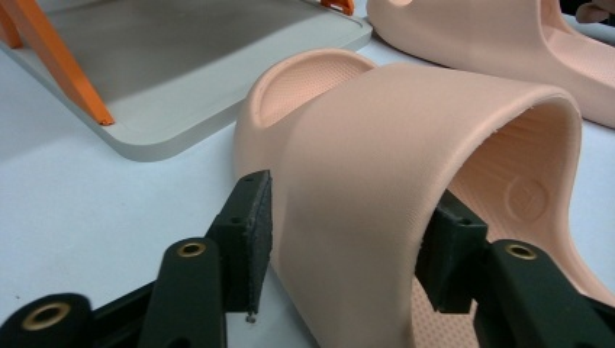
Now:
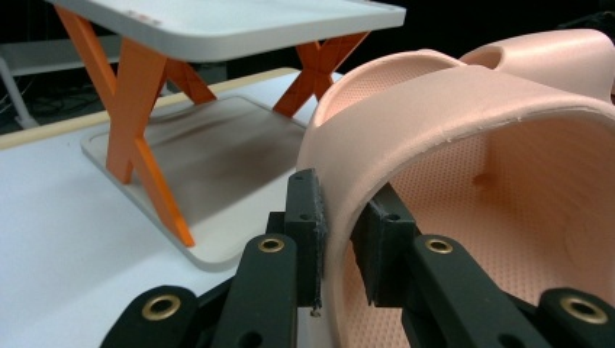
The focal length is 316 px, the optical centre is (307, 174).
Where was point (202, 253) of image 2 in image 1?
[126, 133]
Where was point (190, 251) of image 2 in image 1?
[108, 131]
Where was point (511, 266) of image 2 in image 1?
out of view
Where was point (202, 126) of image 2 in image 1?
out of view
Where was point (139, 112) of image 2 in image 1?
out of view
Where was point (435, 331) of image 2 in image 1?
on the gripper
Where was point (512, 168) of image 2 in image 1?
out of view
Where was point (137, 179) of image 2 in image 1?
[33, 43]
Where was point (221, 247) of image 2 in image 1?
[155, 125]
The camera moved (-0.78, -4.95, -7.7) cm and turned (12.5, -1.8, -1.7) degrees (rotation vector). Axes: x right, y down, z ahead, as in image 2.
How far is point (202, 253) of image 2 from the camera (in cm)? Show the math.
Same point in image 1: (126, 133)
Lens distortion: small
With the camera's turn undone = (126, 133) rotated by (-12.5, 1.8, 1.7) degrees = (140, 197)
Disparity in x = 140 - 202 = -62 px
Pixels from centre = 140 - 307 = -167 px
Depth = (focal length * move right - pixels from centre * move ahead) / disparity = (316 * (-0.78) - (-167) * (-7.7)) / (-62) = (-246.48 - 1285.9) / (-62) = -1532.38 / (-62) = 24.7 cm
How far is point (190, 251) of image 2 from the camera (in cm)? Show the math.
Same point in image 1: (108, 131)
Lens distortion: small
With the camera's turn undone = (108, 131) rotated by (-12.5, 1.8, 1.7) degrees = (123, 195)
Disparity in x = 123 - 190 = -67 px
Pixels from centre = 123 - 307 = -184 px
Depth = (focal length * move right - pixels from centre * move ahead) / disparity = (316 * (-0.78) - (-184) * (-7.7)) / (-67) = (-246.48 - 1416.8) / (-67) = -1663.28 / (-67) = 24.8 cm
